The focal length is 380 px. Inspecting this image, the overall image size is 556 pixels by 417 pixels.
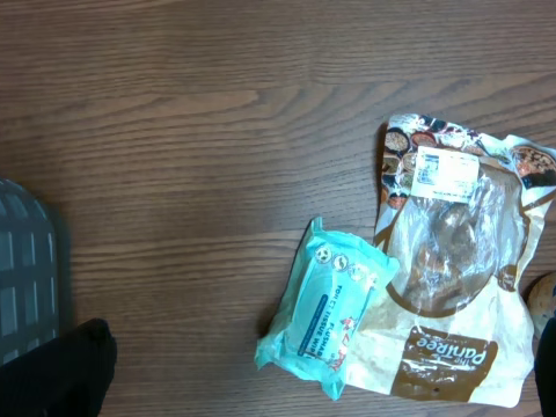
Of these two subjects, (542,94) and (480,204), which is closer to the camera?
(480,204)

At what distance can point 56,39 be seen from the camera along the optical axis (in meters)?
0.33

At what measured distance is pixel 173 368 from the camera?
316 millimetres

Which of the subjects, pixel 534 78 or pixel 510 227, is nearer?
pixel 510 227

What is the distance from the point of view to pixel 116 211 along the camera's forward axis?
32.4 cm

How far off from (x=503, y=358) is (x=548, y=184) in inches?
5.71

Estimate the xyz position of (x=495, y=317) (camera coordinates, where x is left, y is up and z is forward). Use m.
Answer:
(-0.170, -0.086, 0.283)

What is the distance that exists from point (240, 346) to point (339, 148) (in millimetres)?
187

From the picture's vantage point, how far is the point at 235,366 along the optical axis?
1.031 ft

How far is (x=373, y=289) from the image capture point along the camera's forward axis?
29.4 centimetres

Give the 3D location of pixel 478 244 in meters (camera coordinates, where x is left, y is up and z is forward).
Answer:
(-0.158, -0.029, 0.285)

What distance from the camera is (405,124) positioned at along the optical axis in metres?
0.29

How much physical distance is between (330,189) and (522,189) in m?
0.16

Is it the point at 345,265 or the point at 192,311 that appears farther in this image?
the point at 192,311

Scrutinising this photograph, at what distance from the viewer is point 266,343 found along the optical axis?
0.29 meters

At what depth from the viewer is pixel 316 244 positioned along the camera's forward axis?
0.978 feet

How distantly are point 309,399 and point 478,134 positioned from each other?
0.26 metres

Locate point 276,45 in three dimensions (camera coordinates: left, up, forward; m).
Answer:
(0.001, 0.142, 0.328)

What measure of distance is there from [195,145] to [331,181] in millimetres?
120

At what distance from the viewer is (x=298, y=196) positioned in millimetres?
320

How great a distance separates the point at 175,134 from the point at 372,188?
174 mm
